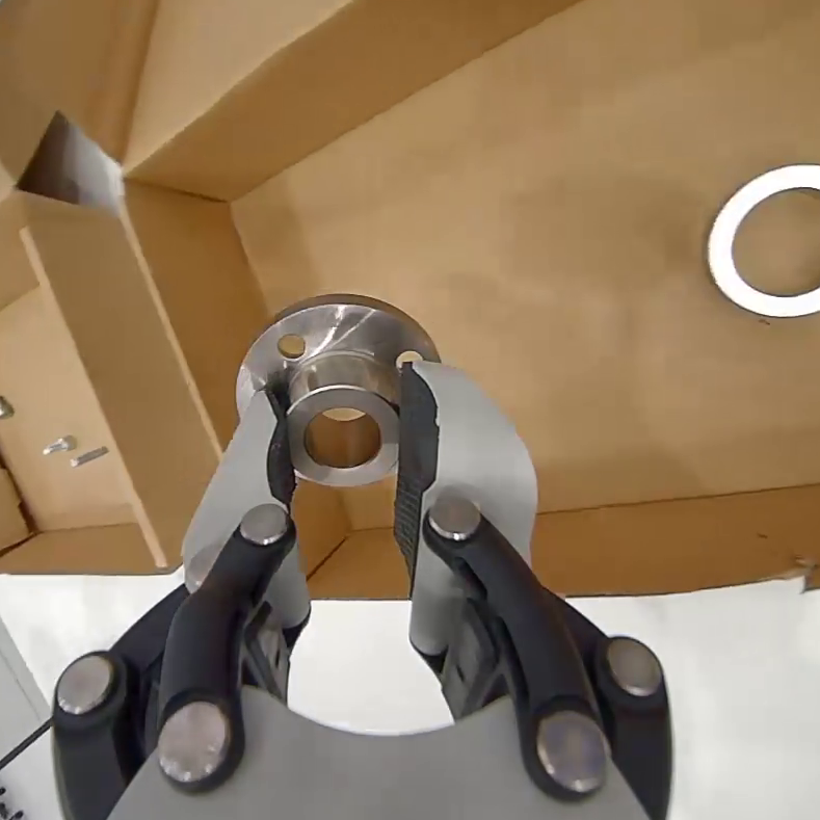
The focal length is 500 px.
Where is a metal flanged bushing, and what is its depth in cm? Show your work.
Pixel: (335, 352)
Endpoints: (248, 353), (398, 412)
Apparent size = sqrt((398 - 248)^2 + (412 - 353)^2) = 161 px
Physical size: about 4.0 cm
Distance = focal length * physical size / apparent size = 500 * 4.0 / 161 = 12.4 cm
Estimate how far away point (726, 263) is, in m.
0.167
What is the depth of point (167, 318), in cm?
22.6
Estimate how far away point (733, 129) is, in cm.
16.5
